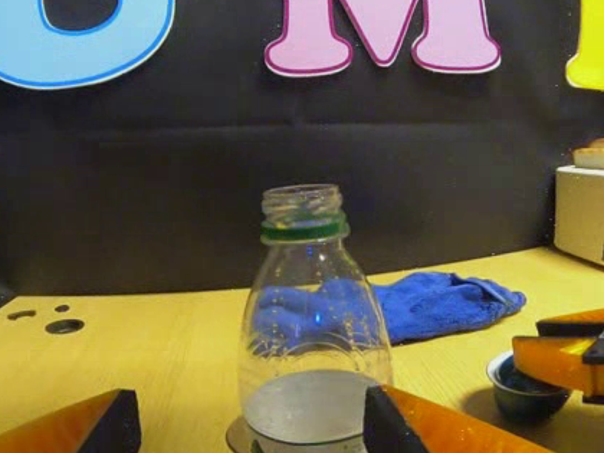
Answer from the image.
camera-nearest of the point at x=568, y=197 and the point at x=436, y=275 = point at x=436, y=275
camera range to the point at x=594, y=355 (millimeters) = 228
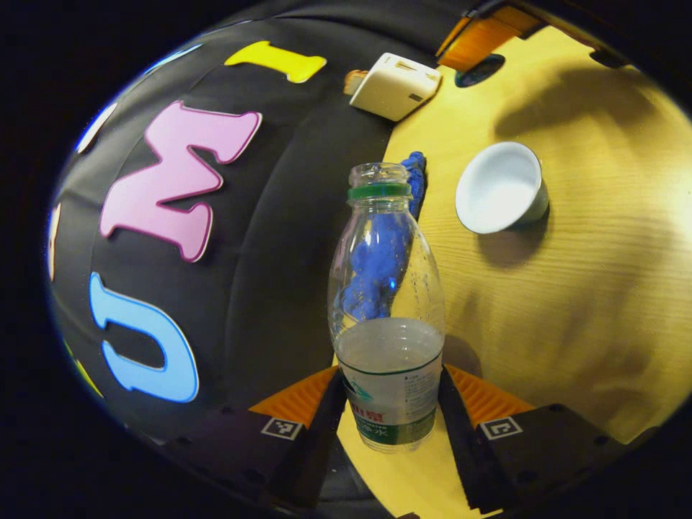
camera-nearest of the point at x=432, y=414 and the point at x=371, y=130 = point at x=432, y=414
camera range to the point at x=352, y=357 (millimeters) = 97
